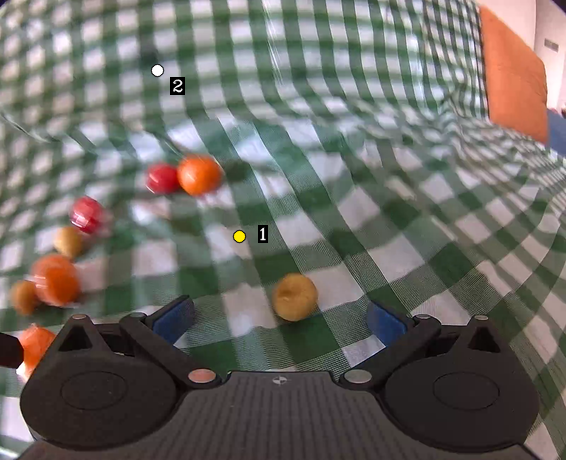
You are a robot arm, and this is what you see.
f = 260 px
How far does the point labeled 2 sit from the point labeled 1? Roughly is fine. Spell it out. thirty-two centimetres
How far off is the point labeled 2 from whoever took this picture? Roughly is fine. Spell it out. thirty-one centimetres
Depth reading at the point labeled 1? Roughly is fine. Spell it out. nineteen centimetres
